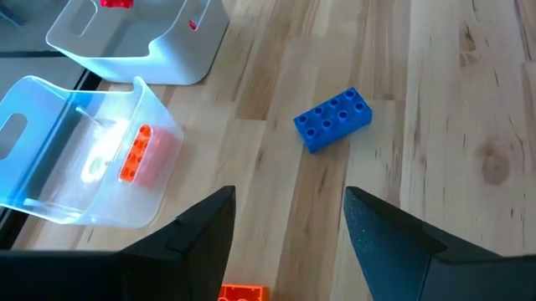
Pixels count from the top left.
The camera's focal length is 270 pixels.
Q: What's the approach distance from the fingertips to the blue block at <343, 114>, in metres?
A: Around 0.14 m.
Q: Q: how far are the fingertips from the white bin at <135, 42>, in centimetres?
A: Around 40 cm.
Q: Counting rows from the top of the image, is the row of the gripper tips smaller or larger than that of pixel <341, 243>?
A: Smaller.
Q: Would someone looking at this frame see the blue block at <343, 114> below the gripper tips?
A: No.
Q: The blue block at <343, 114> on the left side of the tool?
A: No.
